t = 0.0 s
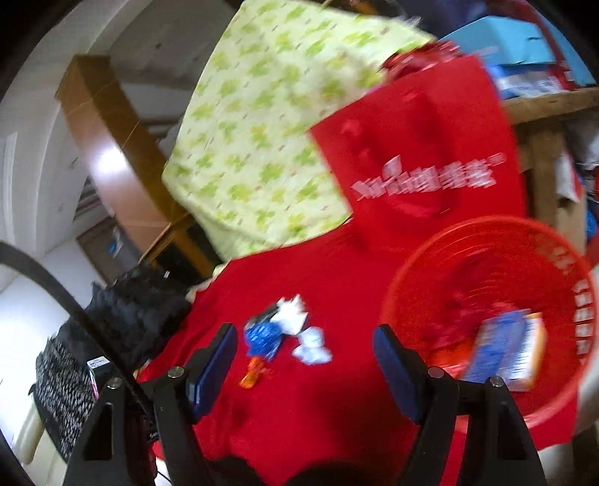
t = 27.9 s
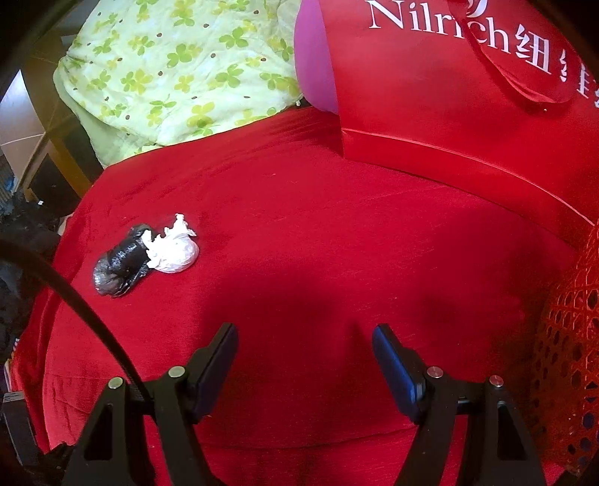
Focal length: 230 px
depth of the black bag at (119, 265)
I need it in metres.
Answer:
0.223 m
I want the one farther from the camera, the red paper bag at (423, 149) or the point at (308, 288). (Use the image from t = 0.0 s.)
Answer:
The point at (308, 288)
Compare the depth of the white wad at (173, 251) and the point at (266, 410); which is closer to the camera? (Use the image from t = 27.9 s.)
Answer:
The point at (266, 410)
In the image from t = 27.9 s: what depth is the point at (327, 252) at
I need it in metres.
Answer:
0.183 m
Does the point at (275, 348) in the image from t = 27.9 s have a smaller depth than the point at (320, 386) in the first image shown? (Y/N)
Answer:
Y
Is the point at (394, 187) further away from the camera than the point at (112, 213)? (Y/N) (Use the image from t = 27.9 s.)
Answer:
N
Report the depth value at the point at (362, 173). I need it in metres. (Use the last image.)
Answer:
0.228 m
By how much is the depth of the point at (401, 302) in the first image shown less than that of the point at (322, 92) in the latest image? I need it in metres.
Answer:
0.114 m
